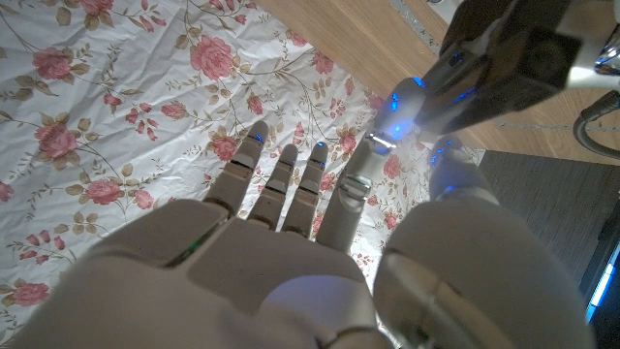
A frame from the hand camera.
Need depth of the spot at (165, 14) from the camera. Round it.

It's about 0.41 meters away.

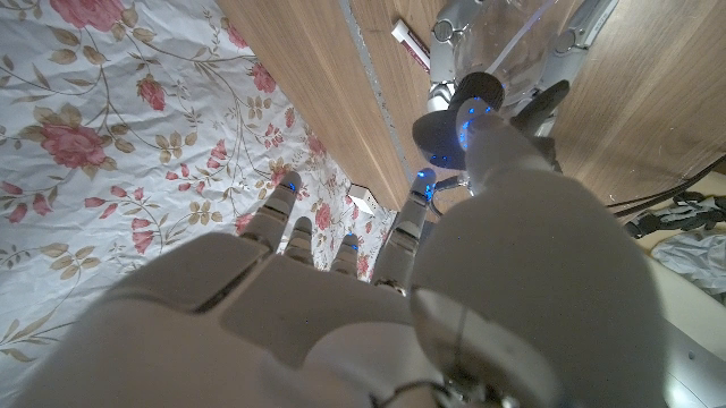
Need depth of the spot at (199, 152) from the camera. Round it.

It's about 0.45 meters away.

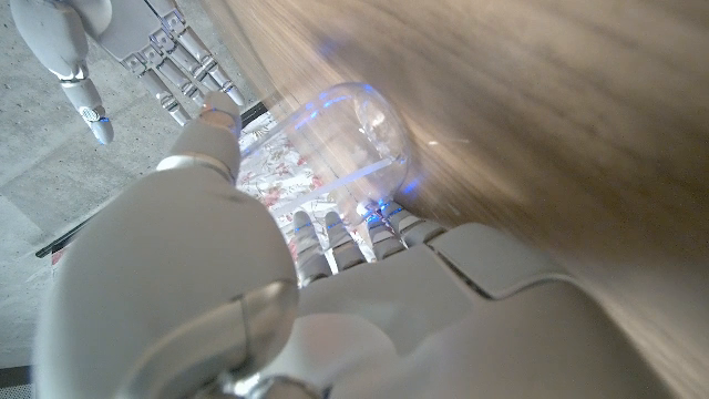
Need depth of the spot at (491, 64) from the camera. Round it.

It's about 0.06 meters away.

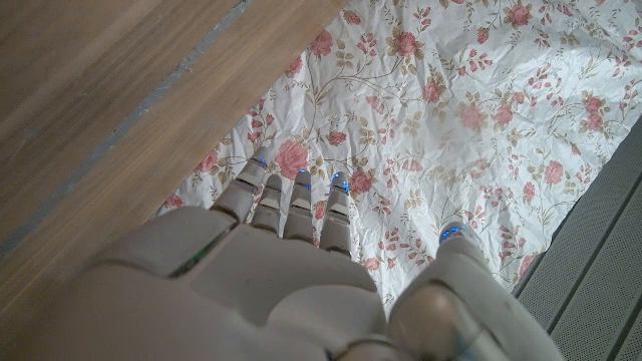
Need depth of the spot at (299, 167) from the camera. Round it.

It's about 0.53 meters away.

